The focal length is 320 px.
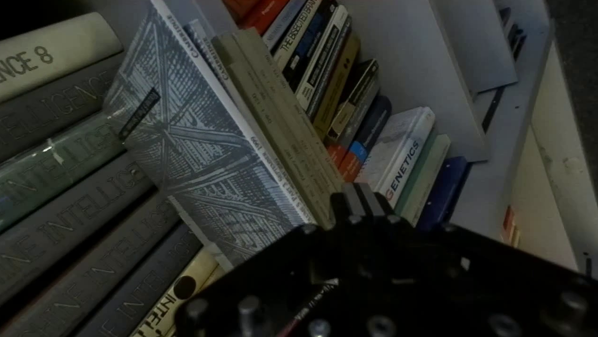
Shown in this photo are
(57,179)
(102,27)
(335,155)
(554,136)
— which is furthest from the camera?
(554,136)

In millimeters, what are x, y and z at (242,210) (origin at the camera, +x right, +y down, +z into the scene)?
(-42, 31, 240)

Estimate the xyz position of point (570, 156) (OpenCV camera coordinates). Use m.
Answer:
(0.987, -0.045, 1.187)

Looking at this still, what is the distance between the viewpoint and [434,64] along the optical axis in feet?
1.797

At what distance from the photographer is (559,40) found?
1073mm

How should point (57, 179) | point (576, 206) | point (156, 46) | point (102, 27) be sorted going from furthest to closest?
point (576, 206) → point (102, 27) → point (57, 179) → point (156, 46)

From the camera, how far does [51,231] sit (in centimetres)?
25.7

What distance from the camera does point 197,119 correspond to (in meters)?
0.200

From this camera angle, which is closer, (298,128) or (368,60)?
(298,128)

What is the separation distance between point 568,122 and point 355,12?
101.4 centimetres

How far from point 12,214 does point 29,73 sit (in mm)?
115

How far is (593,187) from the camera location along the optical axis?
1219 mm

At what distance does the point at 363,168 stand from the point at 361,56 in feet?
0.722

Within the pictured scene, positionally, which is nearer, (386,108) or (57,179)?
(57,179)

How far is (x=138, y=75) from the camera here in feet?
0.692

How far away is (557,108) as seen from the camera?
1.121 metres

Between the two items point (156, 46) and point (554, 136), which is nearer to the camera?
point (156, 46)

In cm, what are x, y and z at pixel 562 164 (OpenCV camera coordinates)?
(98.2, -1.6, 121.9)

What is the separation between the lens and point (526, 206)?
0.967 meters

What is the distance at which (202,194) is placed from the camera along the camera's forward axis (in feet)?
0.876

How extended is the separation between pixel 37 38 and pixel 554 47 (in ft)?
4.332

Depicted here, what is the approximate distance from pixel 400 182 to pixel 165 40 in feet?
1.346

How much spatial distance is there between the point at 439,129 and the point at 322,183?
1.492 feet
